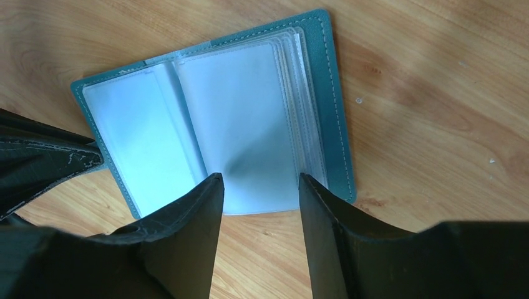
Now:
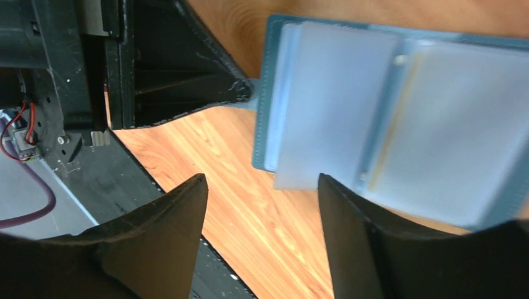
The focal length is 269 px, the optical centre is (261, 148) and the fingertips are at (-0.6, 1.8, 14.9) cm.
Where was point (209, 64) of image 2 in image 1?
[27, 151]
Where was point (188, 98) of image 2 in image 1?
[34, 184]
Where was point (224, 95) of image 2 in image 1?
[67, 169]
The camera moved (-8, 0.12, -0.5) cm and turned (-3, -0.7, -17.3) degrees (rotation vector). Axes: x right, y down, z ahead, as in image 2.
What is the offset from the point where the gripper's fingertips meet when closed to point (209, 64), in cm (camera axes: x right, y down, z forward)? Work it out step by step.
In image 1: (27, 151)
Lens distortion: small
Without the rotation = (27, 151) rotated by (3, 0.7, 17.3) degrees = (43, 68)
Shift in x = 43 - 209 = -166 px
Pixels from centre = 43 - 261 = -218 px
Depth = (focal length * move right - pixels from centre * move ahead) / shift = (269 * (-8) - (-218) * (-0.5)) / (-166) = (-2152 - 109) / (-166) = -2261 / (-166) = 13.6 cm
Right of the camera = (x - centre x) * depth / focal length = (209 - 261) * 13.6 / 269 = -2.6 cm
Down from the camera = (y - centre y) * depth / focal length = (64 - 148) * 13.6 / 269 = -4.2 cm
Offset = (right, down, depth) - fingertips = (-2.6, -4.2, 13.6) - (-0.6, 1.8, 14.9) = (-2.0, -6.0, -1.3) cm
Would the fingertips close on that exact spot? no
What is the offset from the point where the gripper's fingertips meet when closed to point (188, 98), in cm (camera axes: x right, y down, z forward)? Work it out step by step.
In image 1: (34, 184)
Lens distortion: small
Without the rotation = (34, 184) rotated by (3, 0.7, 17.3) degrees = (41, 102)
Shift in x = 41 - 188 = -147 px
Pixels from centre = 41 - 261 = -220 px
Depth = (focal length * move right - pixels from centre * move ahead) / shift = (269 * (-8) - (-220) * (-0.5)) / (-147) = (-2152 - 110) / (-147) = -2262 / (-147) = 15.4 cm
Right of the camera = (x - centre x) * depth / focal length = (188 - 261) * 15.4 / 269 = -4.2 cm
Down from the camera = (y - centre y) * depth / focal length = (98 - 148) * 15.4 / 269 = -2.9 cm
Offset = (right, down, depth) - fingertips = (-4.2, -2.9, 15.4) - (-0.6, 1.8, 14.9) = (-3.6, -4.7, 0.5) cm
Would the fingertips close on that exact spot? no
